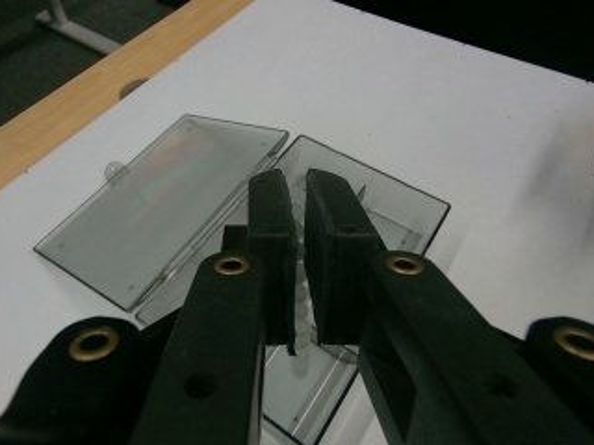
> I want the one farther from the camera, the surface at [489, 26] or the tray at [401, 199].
the surface at [489, 26]
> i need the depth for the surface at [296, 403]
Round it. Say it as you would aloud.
twenty-five centimetres
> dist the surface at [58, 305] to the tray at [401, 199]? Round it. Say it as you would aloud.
twenty-six centimetres
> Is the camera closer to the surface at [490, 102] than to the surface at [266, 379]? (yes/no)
no
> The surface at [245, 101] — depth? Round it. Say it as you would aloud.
forty-one centimetres
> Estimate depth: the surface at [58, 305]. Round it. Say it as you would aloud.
twenty-eight centimetres
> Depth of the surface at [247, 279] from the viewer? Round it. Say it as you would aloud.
seven centimetres
